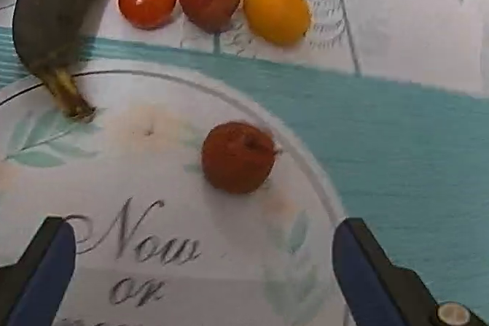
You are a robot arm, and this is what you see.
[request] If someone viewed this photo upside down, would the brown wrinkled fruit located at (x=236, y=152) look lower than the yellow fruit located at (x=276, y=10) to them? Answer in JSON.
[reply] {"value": "no"}
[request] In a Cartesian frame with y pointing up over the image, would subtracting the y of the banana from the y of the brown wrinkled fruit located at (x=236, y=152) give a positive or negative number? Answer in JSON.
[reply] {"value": "negative"}
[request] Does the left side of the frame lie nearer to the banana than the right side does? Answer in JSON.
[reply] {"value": "yes"}
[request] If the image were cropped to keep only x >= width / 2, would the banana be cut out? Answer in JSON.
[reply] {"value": "yes"}
